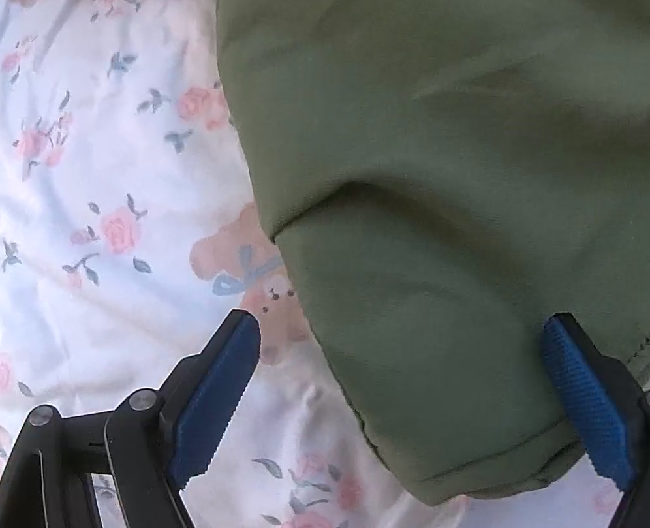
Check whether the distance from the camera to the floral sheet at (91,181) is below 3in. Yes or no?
no

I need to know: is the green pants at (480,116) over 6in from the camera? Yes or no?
no

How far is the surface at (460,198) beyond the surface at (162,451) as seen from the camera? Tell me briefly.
1.4in, approximately.

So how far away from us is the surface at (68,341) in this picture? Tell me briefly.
Close to 6.4in.

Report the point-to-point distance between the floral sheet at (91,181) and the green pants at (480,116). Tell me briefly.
Looks like 7.1in.

